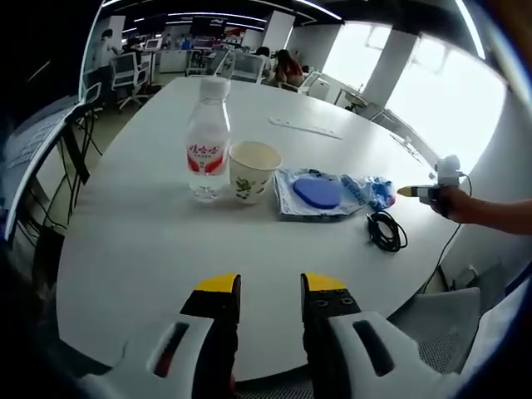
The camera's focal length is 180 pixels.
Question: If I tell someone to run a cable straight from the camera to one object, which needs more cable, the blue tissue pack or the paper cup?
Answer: the blue tissue pack

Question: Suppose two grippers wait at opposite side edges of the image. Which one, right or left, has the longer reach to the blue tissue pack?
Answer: left

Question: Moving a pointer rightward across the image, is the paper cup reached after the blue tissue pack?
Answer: no

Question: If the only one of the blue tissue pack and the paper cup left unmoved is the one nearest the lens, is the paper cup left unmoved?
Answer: yes

